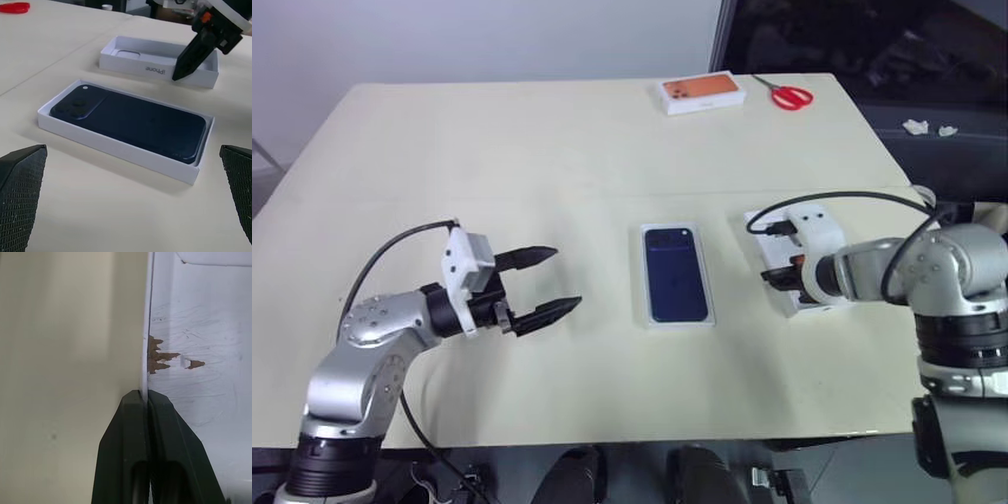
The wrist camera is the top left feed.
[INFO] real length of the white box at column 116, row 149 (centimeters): 17.4
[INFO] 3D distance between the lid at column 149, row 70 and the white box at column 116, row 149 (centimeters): 18.9
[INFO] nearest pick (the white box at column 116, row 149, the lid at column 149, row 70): white box
